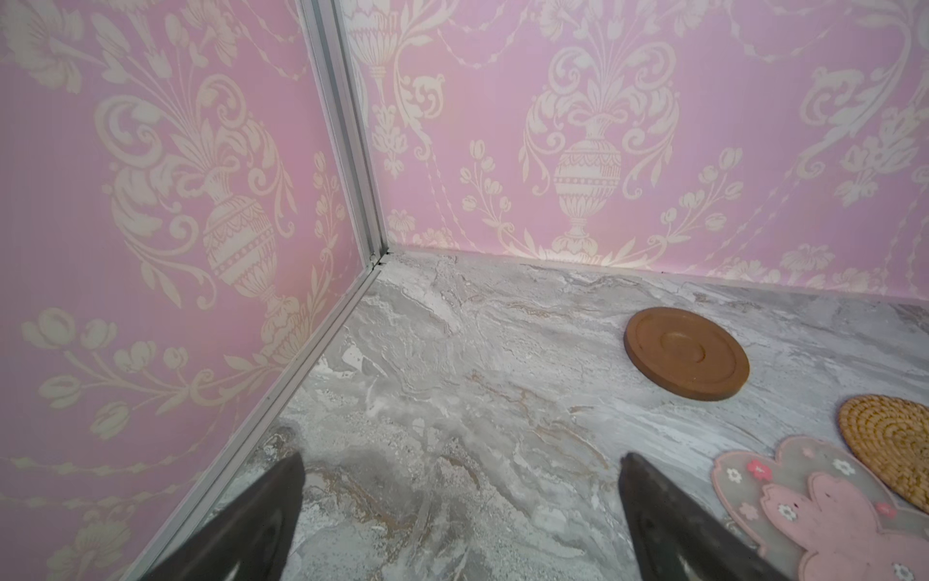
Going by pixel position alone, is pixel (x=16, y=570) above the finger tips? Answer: no
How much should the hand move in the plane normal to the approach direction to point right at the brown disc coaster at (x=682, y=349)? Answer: right: 22.9cm and down: 11.9cm
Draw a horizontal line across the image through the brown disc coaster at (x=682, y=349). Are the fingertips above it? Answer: no
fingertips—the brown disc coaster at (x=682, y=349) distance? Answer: 33.3cm
